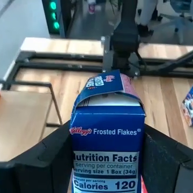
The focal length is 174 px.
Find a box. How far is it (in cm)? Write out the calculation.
Position in the image: (106, 140)
Opposite edges: (70, 131), (143, 131)
Size in pixels = 143 - 70 = 73 px
True size ≈ 3.6 cm
Distance from the camera = focal length * true size / size in pixels = 174 * 3.6 / 73 = 8.6 cm
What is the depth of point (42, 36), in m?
2.247
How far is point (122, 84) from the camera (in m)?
0.095
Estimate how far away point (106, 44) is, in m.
0.676
